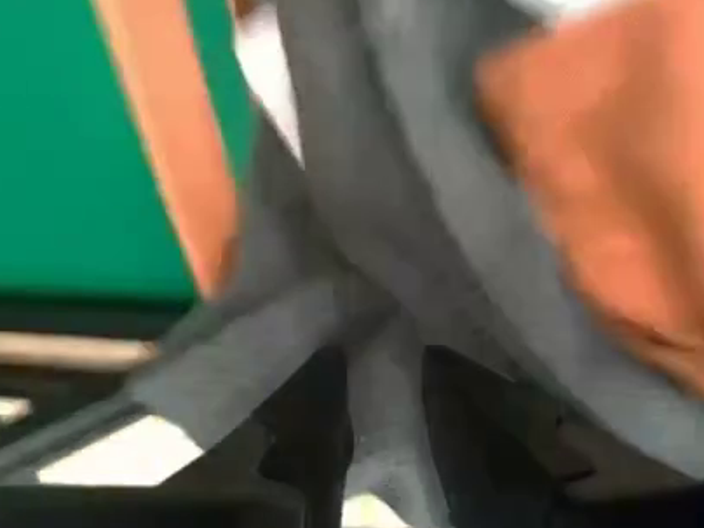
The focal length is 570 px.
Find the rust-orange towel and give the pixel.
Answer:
(682,162)

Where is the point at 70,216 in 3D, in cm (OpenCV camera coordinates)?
(-14.7, -2.5, 29.2)

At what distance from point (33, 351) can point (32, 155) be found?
0.12 m

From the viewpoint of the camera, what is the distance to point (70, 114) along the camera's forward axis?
0.843 ft

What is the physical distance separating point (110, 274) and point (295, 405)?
0.26m

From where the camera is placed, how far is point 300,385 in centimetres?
8.4

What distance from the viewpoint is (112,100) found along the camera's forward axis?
24.9 centimetres

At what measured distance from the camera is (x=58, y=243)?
0.30m

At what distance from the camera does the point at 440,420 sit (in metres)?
0.10

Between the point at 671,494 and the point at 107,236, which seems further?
the point at 107,236

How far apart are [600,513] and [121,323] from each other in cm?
30.1

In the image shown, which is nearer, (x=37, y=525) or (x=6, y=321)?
(x=37, y=525)

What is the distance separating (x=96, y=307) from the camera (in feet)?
1.06

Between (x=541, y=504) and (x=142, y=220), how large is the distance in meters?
0.26

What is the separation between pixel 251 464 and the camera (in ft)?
0.20

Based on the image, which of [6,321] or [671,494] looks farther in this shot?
[6,321]

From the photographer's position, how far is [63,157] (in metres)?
0.27

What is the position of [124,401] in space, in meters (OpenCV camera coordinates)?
(-0.111, 0.067, 0.273)

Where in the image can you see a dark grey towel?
(384, 216)
